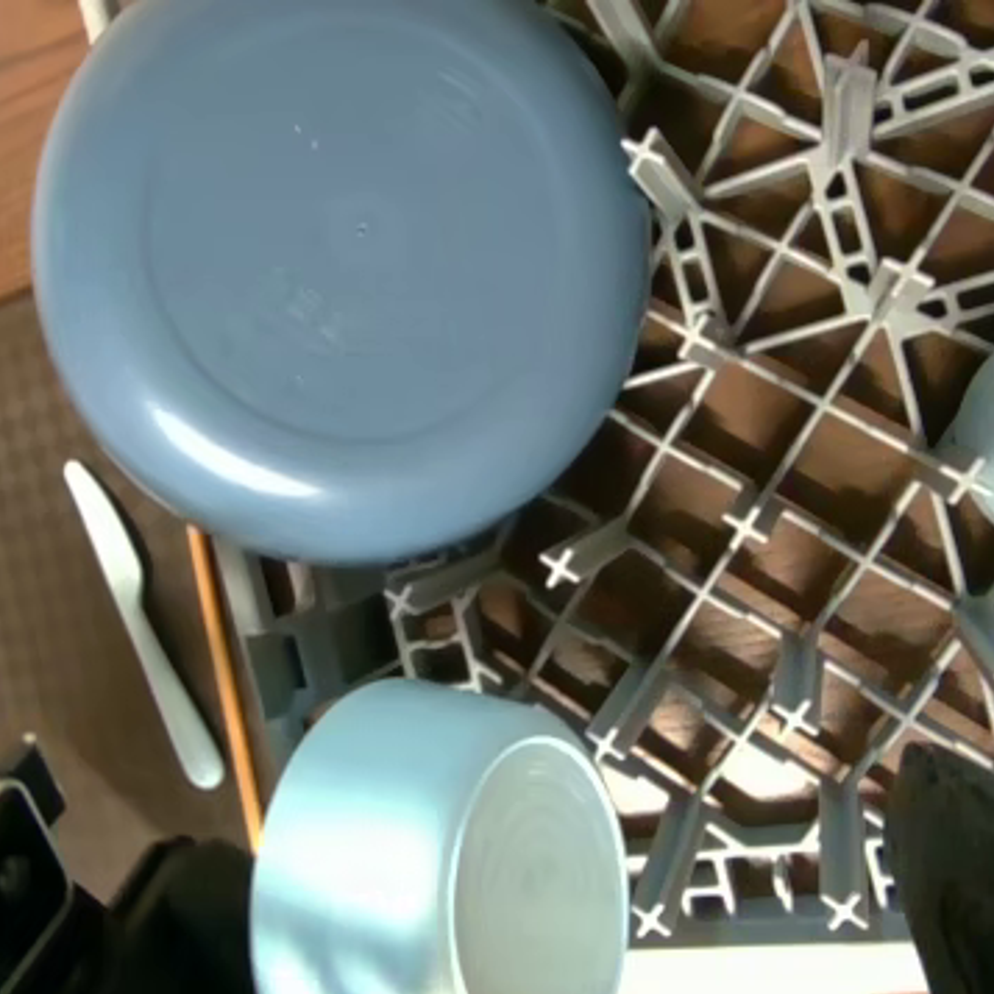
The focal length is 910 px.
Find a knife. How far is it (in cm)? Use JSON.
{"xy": [118, 558], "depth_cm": 43.7}
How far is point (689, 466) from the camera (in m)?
0.327
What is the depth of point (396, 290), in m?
0.252
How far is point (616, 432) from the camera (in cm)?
33.7
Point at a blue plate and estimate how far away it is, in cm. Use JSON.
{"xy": [341, 210], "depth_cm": 24.8}
